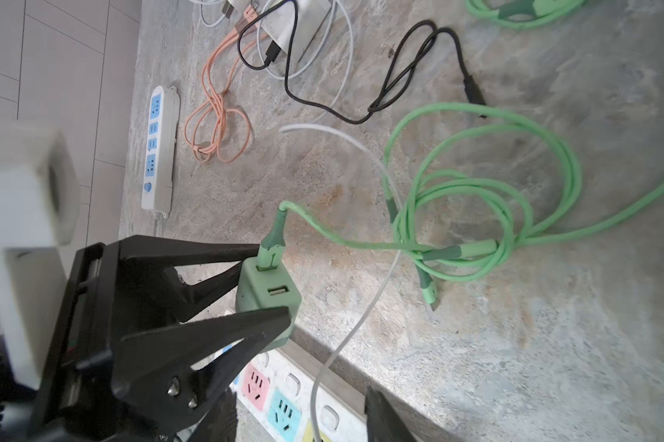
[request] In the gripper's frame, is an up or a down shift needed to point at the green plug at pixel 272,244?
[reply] up
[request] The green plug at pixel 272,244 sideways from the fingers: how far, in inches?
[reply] 0.5 inches to the left
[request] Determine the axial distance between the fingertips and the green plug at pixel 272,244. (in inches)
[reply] 2.9 inches
